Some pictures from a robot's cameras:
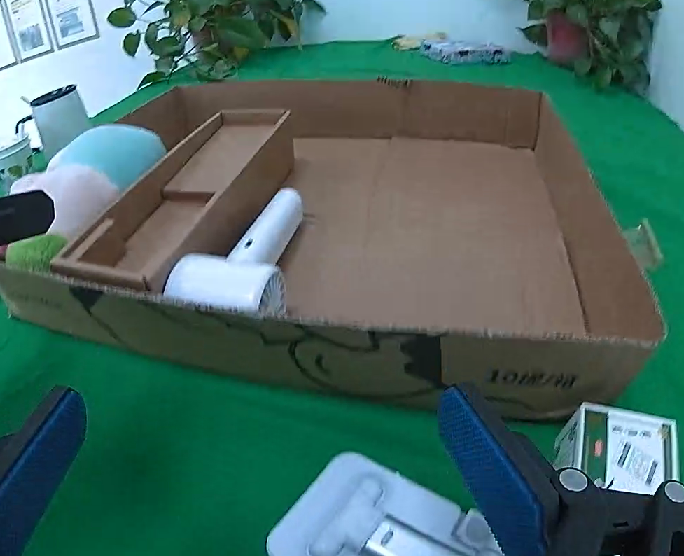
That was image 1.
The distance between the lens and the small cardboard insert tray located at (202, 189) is 33.4 cm.
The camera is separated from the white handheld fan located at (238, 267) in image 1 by 25.7 cm.
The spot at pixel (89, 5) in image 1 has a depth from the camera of 126.3 cm.
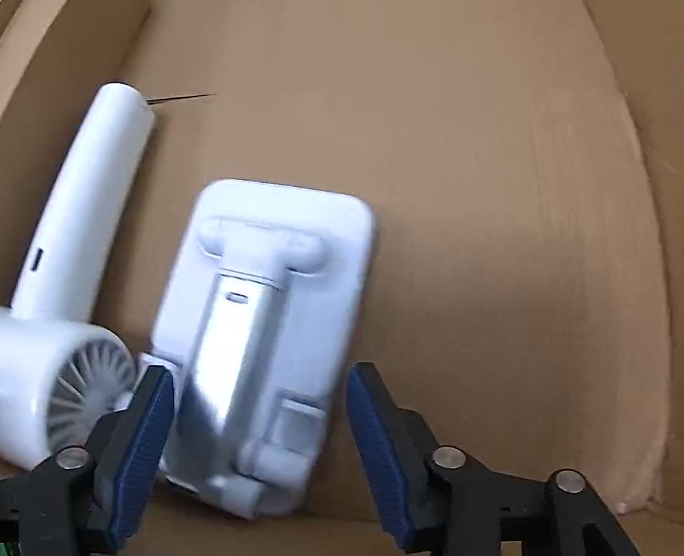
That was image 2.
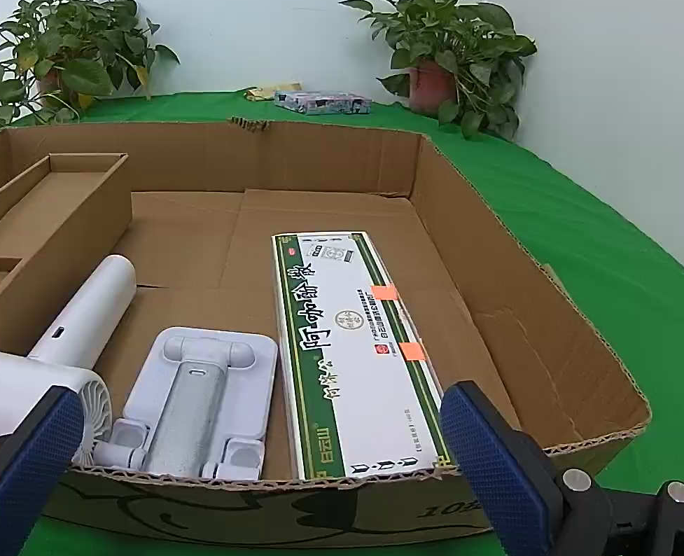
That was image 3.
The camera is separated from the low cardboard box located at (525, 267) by 25.3 cm.
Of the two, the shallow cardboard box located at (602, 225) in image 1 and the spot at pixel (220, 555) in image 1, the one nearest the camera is the spot at pixel (220, 555) in image 1.
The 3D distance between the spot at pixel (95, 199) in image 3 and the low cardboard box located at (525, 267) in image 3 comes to 30.4 cm.
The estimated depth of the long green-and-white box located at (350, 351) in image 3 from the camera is 22.4 cm.
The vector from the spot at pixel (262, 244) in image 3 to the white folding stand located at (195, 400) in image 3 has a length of 20.3 cm.
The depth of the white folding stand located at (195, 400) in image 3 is 18.1 cm.
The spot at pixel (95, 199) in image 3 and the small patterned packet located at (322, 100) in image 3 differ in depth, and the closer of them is the spot at pixel (95, 199) in image 3.
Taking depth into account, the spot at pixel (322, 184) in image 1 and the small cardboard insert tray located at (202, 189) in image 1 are 14.8 cm apart.
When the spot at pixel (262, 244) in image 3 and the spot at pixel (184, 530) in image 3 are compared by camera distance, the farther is the spot at pixel (262, 244) in image 3.
